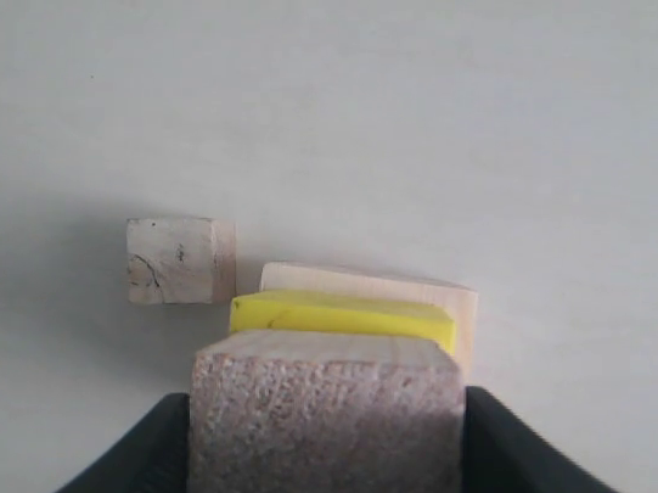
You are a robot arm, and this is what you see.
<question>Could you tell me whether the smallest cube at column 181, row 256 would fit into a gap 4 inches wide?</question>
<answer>yes</answer>
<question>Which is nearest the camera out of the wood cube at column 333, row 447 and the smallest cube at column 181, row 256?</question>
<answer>wood cube</answer>
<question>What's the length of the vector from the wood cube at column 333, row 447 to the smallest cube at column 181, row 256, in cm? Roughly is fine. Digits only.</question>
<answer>19</answer>
